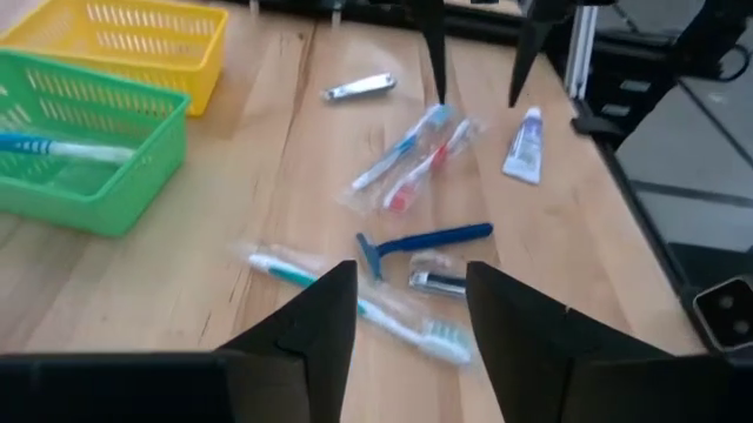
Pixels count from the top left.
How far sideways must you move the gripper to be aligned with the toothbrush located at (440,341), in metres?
right 0.028 metres
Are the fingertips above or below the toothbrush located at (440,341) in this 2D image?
above
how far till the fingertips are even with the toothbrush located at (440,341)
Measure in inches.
approximately 4.0 inches
